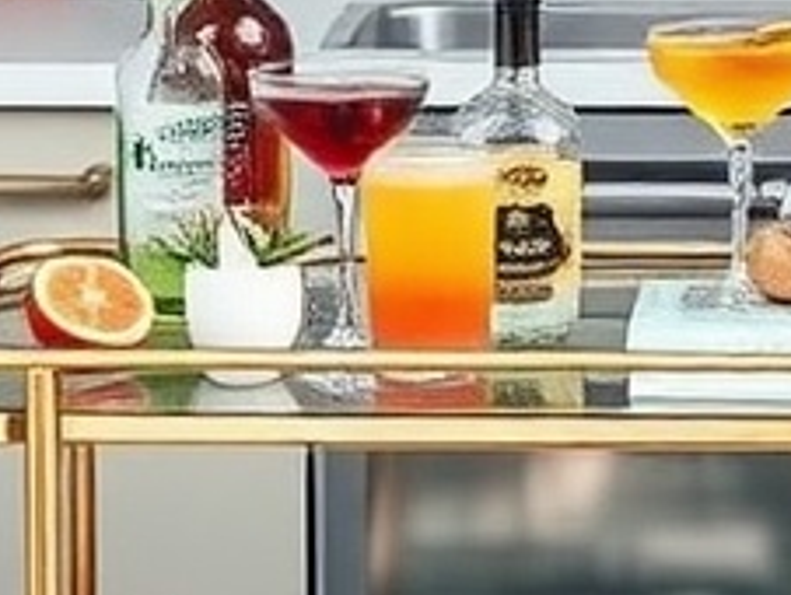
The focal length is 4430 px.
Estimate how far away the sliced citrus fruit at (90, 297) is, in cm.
287.7
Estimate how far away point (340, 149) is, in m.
2.850
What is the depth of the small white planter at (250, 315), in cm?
285.2
